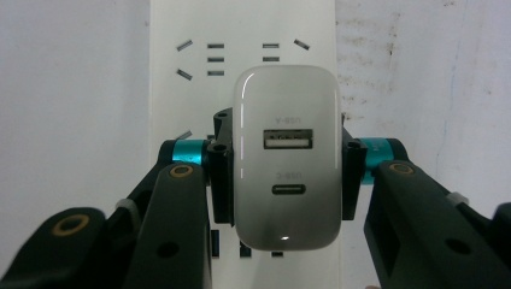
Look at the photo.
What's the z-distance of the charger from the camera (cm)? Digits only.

8.7

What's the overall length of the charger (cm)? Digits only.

6.3

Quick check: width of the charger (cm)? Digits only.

3.6

